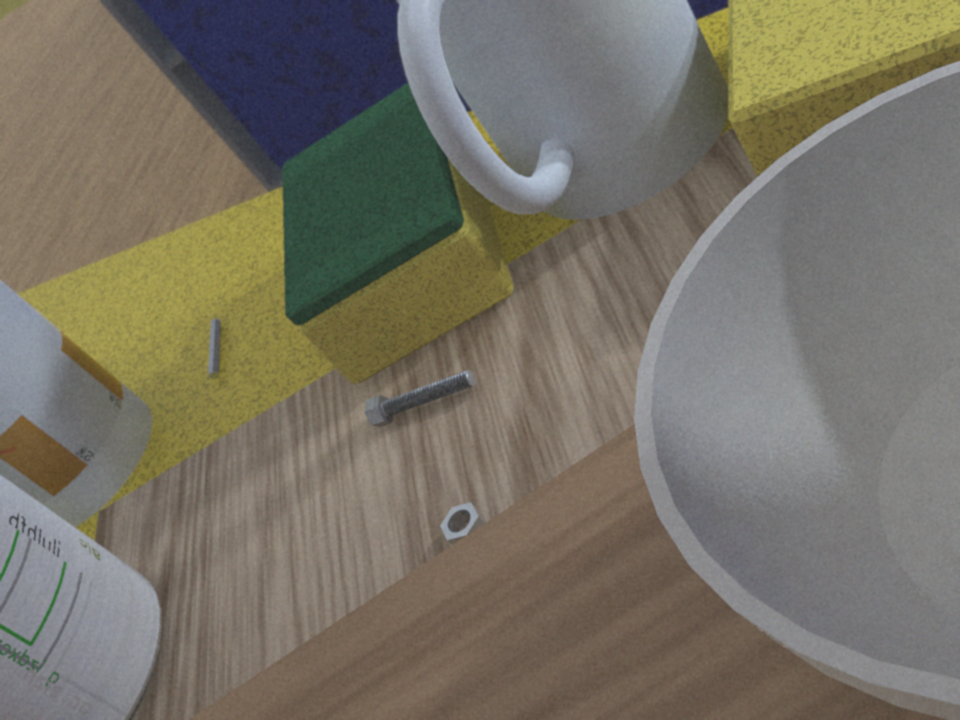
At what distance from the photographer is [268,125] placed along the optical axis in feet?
2.839

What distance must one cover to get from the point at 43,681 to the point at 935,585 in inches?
8.21

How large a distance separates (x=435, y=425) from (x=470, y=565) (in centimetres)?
6.6

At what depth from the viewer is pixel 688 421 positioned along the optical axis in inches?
7.26

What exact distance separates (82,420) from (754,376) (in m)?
0.244

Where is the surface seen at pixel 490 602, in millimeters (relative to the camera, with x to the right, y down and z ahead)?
(2, 52, 233)

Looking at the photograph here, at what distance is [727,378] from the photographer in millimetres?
195

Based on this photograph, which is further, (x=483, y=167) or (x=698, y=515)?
(x=483, y=167)

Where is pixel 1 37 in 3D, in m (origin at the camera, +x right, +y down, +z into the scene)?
(-2.430, -1.638, 5.457)

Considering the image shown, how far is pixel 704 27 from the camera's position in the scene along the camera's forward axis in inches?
14.18

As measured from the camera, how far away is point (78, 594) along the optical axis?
0.278 meters

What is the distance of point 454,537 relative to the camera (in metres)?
0.262

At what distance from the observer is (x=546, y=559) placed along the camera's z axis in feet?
0.761

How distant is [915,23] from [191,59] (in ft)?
2.245

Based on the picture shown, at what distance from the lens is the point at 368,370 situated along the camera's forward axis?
0.328 m

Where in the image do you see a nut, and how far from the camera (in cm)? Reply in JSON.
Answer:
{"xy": [459, 520], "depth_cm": 26.9}

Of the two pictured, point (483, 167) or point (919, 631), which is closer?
point (919, 631)

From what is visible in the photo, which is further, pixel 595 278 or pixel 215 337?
pixel 215 337
